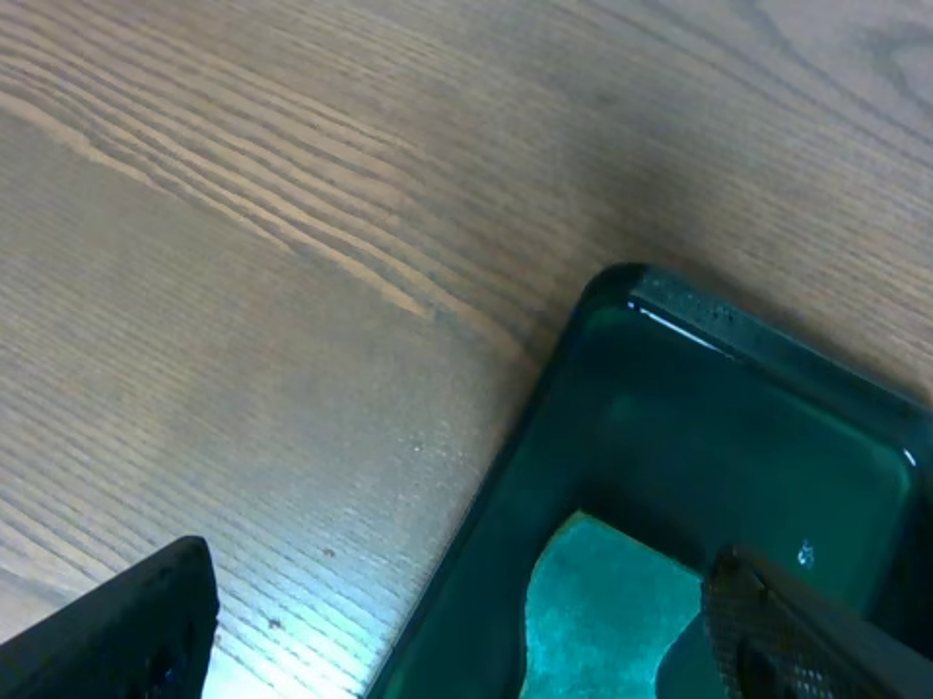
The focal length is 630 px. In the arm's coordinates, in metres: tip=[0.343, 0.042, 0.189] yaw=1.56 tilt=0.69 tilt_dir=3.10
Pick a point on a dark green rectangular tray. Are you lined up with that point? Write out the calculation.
Dark green rectangular tray: at (749, 447)
Where the gripper would land, going straight down: (444, 525)
Gap right in the image ~ 0.143 m
Gap up in the image ~ 0.037 m
Image right, in the arm's axes = (cos(yaw), sin(yaw)) = (cos(1.56), sin(1.56)) = (0.011, 1.000)
Image up, in the arm's axes = (-sin(yaw), cos(yaw)) = (-1.000, 0.011)
Move = gap right * image right + gap up * image up = 0.143 * (0.011, 1.000) + 0.037 * (-1.000, 0.011) = (-0.035, 0.143) m
Goal = tip + move = (0.343, 0.042) + (-0.035, 0.143) = (0.308, 0.185) m
Distance to move = sqrt((-0.035)**2 + 0.143**2) = 0.147 m
Lined up (within 0.02 m)? 0.147 >= 0.02, so no
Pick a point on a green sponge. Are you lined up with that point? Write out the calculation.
Green sponge: at (613, 612)
Where the gripper would land, going straight down: (444, 525)
Gap right in the image ~ 0.068 m
Gap up in the image ~ -0.033 m
Image right, in the arm's axes = (cos(yaw), sin(yaw)) = (cos(1.56), sin(1.56)) = (0.011, 1.000)
Image up, in the arm's axes = (-sin(yaw), cos(yaw)) = (-1.000, 0.011)
Move = gap right * image right + gap up * image up = 0.068 * (0.011, 1.000) + (-0.033) * (-1.000, 0.011) = (0.034, 0.068) m
Goal = tip + move = (0.343, 0.042) + (0.034, 0.068) = (0.377, 0.110) m
Distance to move = sqrt(0.034**2 + 0.068**2) = 0.076 m
Lined up (within 0.02 m)? 0.076 >= 0.02, so no
